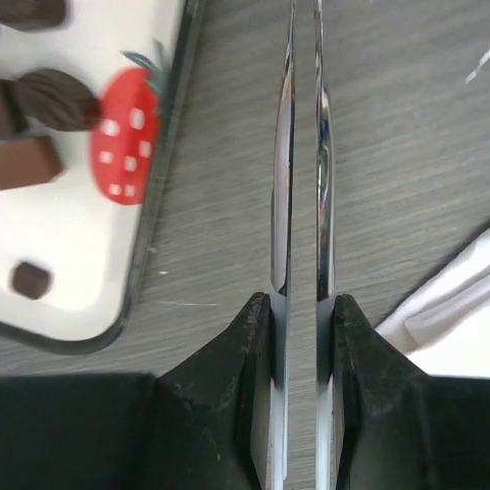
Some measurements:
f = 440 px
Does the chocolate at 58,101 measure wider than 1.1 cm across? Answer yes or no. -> Yes.
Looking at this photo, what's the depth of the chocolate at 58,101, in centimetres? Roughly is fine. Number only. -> 19
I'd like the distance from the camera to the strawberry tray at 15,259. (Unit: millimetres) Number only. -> 245
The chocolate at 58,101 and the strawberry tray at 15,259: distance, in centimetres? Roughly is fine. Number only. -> 10
